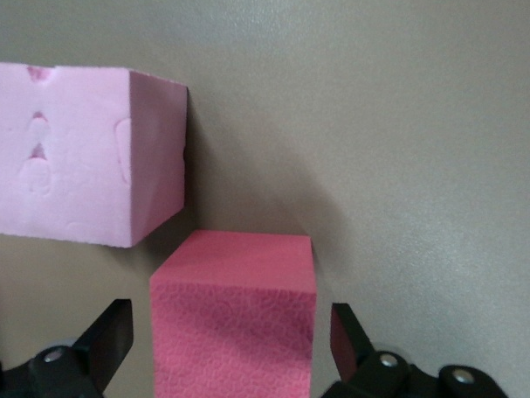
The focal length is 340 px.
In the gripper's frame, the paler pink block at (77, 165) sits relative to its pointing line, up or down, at 0.075 metres up.
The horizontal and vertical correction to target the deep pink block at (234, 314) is 0.004 metres right and 0.023 metres up.
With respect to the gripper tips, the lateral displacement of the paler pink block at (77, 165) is 0.051 metres left.
